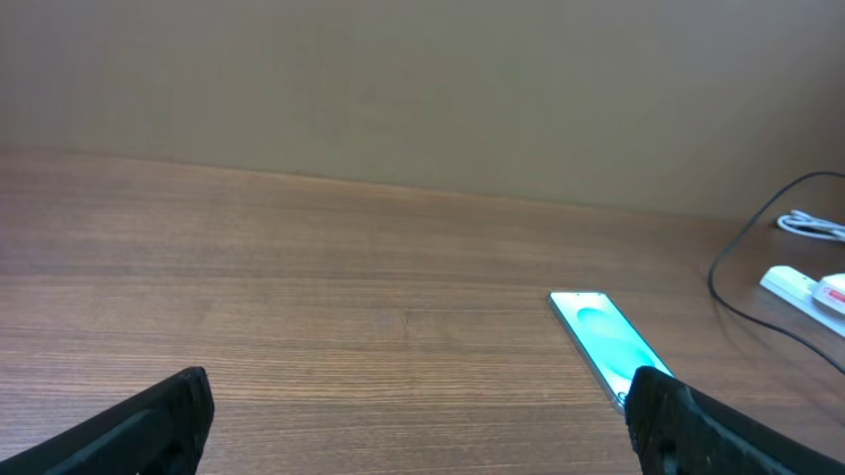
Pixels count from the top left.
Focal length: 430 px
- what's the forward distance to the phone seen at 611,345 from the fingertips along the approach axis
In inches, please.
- 9.4 inches
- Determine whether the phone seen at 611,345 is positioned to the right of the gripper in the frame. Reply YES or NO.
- YES
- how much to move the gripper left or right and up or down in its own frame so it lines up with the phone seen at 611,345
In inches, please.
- 6.8 inches to the right and 7.4 inches down
